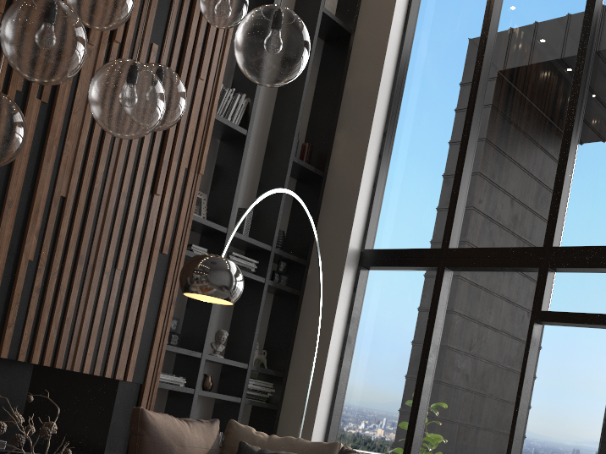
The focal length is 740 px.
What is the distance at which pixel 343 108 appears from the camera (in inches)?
276

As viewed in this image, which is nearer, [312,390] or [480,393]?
[480,393]

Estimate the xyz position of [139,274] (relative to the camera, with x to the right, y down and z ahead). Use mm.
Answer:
(-1150, 331, 5204)

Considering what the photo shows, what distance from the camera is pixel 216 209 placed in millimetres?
6203

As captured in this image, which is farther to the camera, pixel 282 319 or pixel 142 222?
pixel 282 319

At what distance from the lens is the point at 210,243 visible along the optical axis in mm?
6120

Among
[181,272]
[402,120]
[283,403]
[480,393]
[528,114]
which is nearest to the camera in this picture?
[181,272]

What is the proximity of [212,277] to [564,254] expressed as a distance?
2849mm

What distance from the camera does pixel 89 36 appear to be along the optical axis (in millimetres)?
5033

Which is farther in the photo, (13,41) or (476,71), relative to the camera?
(476,71)

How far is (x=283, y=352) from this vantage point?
6.51 m

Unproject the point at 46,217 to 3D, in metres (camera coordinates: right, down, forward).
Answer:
(-1.63, -0.06, 4.75)

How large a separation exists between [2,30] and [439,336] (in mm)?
4376

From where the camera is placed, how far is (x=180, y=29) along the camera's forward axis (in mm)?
5572

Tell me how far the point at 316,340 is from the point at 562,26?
9.98 feet

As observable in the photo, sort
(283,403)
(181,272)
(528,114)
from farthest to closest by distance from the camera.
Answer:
(283,403) → (528,114) → (181,272)

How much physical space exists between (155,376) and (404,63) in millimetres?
3620

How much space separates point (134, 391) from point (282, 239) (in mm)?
2068

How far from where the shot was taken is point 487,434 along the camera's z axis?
5.29 m

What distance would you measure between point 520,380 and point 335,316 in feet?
5.66

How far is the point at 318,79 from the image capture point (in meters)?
7.30

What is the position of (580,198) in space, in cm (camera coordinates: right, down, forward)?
(197, -19, 544)

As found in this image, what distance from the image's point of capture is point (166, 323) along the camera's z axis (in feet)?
17.6
